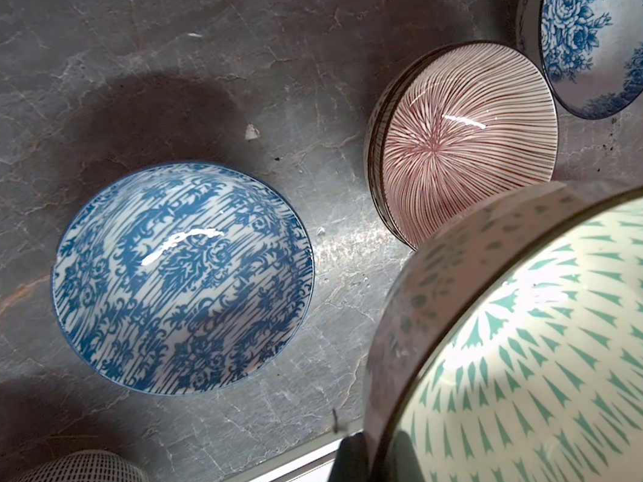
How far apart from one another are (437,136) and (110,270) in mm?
200

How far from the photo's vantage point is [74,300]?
0.21 meters

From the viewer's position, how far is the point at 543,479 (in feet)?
0.43

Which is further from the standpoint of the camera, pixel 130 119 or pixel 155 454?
pixel 155 454

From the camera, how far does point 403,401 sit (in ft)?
0.24

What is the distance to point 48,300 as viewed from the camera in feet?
0.83

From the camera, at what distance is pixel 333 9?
9.36 inches

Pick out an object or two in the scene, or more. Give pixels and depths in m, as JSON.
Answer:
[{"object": "pink-striped bowl", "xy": [465, 138], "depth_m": 0.256}, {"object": "white lattice bowl", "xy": [553, 365], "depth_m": 0.143}]

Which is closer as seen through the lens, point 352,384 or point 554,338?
point 554,338

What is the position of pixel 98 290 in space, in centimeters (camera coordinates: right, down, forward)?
(-11.1, 2.3, 22.6)

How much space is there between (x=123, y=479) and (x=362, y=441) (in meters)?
0.21

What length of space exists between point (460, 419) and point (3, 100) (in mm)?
247

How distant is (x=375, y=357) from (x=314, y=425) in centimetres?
26.9

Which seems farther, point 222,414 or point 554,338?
point 222,414

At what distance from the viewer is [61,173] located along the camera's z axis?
23.3 cm

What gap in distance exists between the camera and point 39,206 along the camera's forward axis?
0.23 m

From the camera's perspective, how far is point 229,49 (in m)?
0.23

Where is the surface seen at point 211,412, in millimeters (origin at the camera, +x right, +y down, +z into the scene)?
(-75, 113, 308)
